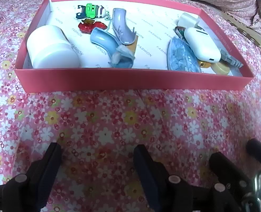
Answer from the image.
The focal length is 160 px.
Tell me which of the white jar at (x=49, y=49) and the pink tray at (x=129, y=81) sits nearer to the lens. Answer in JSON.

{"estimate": "white jar"}

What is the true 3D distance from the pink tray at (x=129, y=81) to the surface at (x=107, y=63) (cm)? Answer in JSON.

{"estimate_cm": 3.9}

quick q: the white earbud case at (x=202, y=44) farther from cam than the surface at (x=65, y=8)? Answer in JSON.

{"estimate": false}

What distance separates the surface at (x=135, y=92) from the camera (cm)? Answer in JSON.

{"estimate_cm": 15.5}

